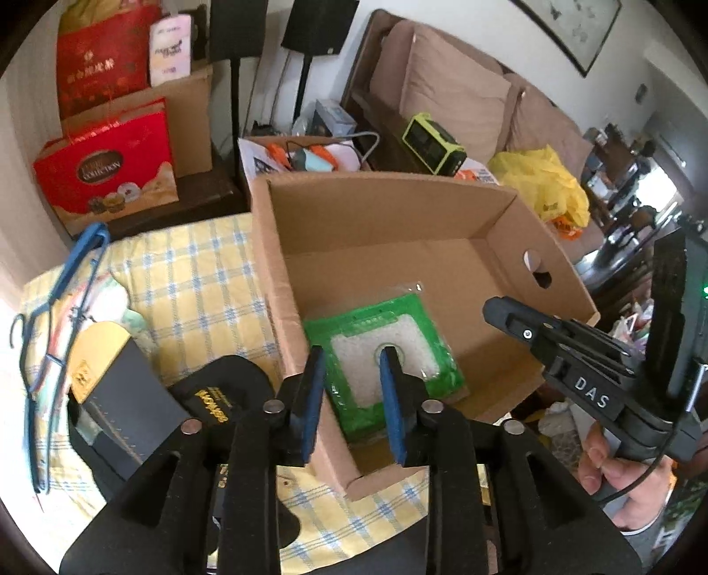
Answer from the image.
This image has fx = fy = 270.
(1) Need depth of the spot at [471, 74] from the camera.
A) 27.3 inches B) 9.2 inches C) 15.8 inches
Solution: A
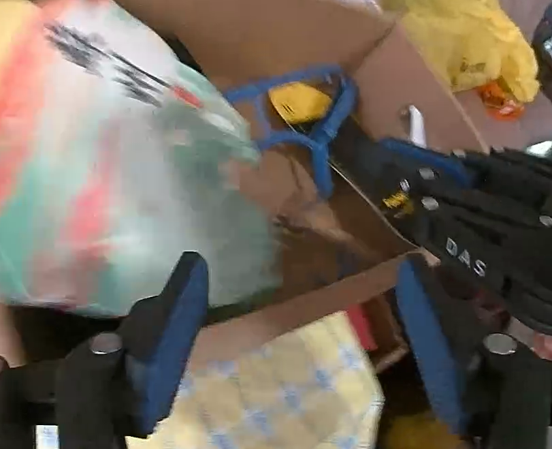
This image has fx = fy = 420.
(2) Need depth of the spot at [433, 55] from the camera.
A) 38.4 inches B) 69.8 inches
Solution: A
